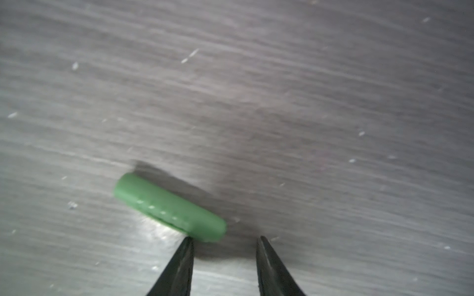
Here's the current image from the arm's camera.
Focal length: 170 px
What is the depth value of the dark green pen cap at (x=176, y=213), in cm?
The dark green pen cap at (x=176, y=213) sits about 8.5 centimeters away.
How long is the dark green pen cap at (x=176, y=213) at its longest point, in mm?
around 60 millimeters
